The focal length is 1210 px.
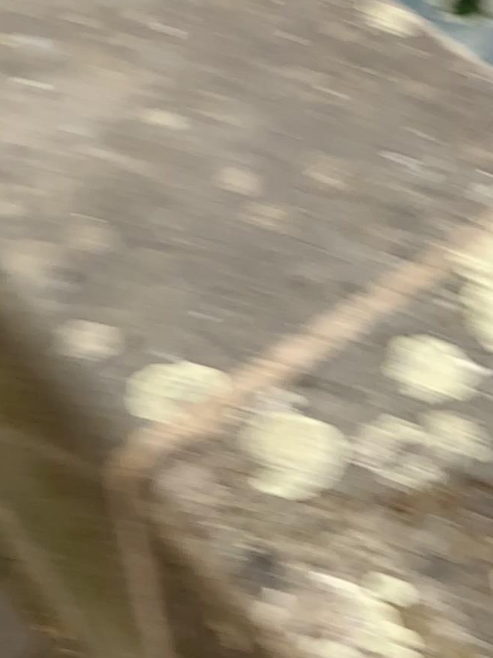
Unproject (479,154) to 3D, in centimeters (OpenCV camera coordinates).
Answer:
(17, -13, 88)

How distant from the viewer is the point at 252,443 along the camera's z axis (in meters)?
0.74

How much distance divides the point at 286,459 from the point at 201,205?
223 millimetres

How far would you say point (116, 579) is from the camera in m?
0.92

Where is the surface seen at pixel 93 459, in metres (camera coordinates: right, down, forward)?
(-0.10, 0.08, 0.77)

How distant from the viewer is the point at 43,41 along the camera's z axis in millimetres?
999

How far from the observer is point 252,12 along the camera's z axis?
101 centimetres

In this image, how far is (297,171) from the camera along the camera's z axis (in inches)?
34.9

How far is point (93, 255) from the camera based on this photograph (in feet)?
2.76

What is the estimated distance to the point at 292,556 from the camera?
27.3 inches

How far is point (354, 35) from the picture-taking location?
3.22ft

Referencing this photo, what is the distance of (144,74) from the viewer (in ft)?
3.16

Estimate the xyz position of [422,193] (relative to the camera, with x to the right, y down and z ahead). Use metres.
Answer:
(0.13, -0.10, 0.86)
